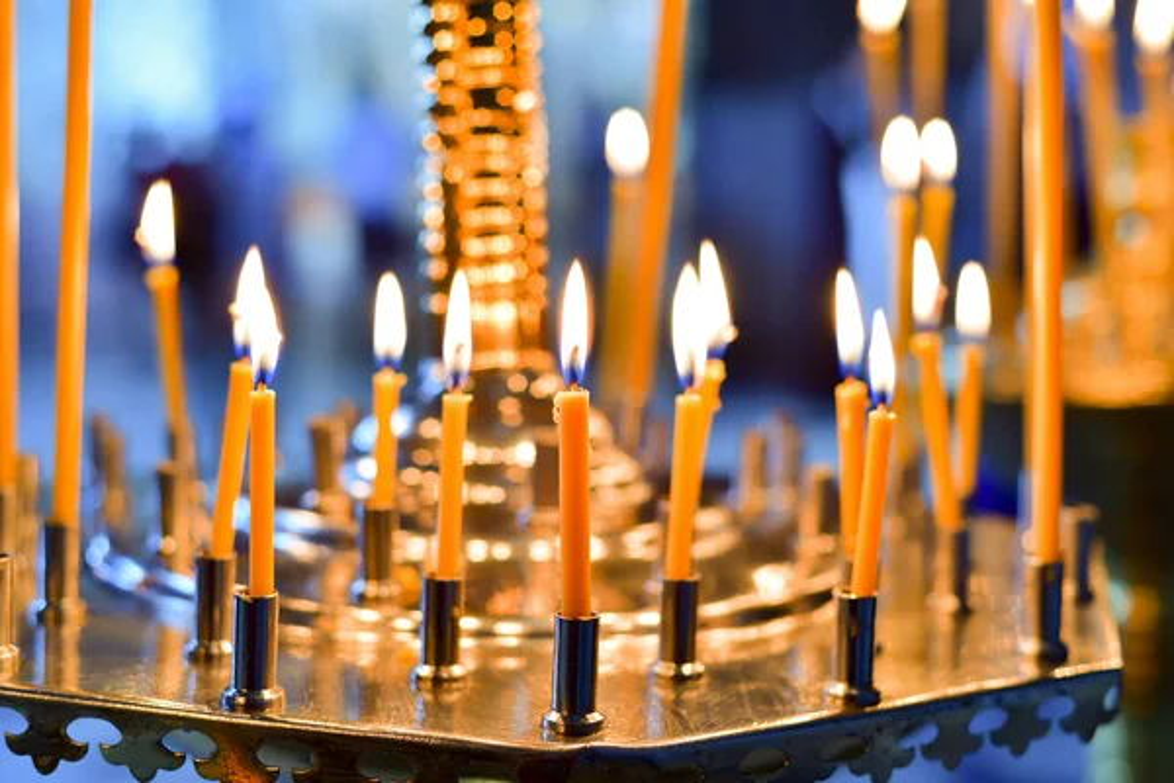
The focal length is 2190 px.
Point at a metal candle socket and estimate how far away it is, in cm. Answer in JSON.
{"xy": [255, 656], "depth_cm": 46.1}
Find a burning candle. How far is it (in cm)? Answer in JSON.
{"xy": [574, 453], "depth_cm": 45.5}
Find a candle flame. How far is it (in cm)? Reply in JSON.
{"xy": [689, 329], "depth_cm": 49.1}
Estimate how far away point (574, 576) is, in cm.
45.7
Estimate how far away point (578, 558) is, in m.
0.458
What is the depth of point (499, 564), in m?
0.573
